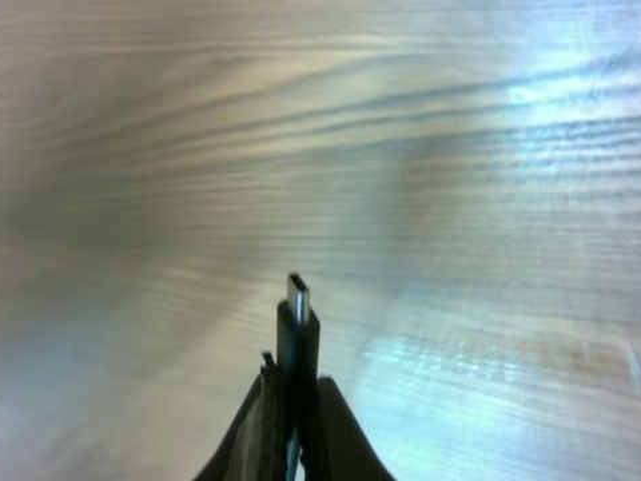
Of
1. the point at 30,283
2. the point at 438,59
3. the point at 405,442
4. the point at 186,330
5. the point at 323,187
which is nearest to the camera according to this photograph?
the point at 438,59

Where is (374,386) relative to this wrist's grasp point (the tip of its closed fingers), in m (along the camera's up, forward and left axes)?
(-0.044, 0.139, -0.032)

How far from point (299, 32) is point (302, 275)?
0.119 m

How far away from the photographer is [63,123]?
0.815 ft

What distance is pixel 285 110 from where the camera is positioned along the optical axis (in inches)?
8.26

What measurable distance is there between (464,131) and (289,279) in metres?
0.111

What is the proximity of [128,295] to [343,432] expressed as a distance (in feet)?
0.771

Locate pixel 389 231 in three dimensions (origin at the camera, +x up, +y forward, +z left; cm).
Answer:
(0.4, 21.0, -3.3)

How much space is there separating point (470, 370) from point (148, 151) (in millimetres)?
205

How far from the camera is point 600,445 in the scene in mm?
208

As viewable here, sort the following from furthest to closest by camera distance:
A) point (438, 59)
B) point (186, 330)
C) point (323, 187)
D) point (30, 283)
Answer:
1. point (30, 283)
2. point (186, 330)
3. point (323, 187)
4. point (438, 59)

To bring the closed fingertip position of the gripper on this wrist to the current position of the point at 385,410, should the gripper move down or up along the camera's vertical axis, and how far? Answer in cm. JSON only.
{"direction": "down", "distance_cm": 5.8}

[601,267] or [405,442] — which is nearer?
[601,267]

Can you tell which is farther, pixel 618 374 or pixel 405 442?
pixel 405 442

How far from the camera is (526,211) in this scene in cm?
19.1

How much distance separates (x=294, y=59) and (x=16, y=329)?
0.907 feet

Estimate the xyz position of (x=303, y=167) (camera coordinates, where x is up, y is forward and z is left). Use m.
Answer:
(0.036, 0.214, 0.008)

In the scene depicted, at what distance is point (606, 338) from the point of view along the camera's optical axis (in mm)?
195

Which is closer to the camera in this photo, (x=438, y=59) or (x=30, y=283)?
(x=438, y=59)

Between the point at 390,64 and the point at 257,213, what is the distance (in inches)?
3.83

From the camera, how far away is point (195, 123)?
225 millimetres

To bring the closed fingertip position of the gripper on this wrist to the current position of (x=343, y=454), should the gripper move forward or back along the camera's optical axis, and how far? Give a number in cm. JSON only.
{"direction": "back", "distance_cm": 3.3}

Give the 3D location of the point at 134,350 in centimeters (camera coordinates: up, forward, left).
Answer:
(-7.2, 27.8, 12.1)

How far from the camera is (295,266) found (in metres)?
0.229

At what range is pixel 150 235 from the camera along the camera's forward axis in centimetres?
25.1

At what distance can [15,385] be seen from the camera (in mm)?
322

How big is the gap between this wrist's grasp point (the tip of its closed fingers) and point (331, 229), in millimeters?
130
